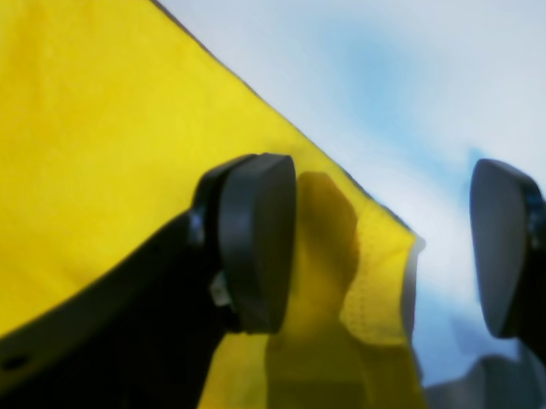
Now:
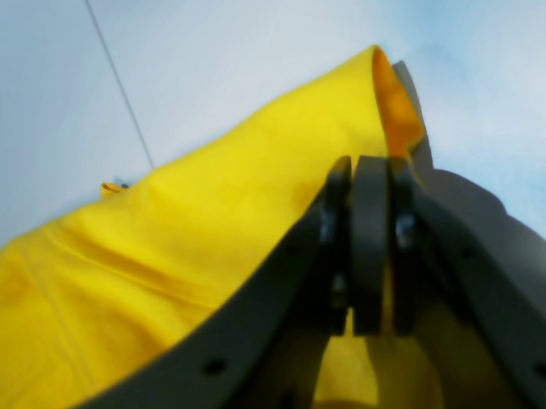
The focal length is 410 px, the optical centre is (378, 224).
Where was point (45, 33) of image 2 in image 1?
out of view
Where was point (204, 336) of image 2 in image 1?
on the gripper
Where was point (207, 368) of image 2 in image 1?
on the gripper
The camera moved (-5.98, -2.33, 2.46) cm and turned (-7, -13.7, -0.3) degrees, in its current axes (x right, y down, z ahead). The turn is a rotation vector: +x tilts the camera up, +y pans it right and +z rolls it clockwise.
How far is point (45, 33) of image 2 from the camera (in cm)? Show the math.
Match in image 1: out of view, so can't triangulate
Estimated depth ≈ 22.1 cm
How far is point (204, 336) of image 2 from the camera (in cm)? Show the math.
Match in image 1: it moves with the camera, so can't triangulate
Estimated depth ≈ 6.3 cm
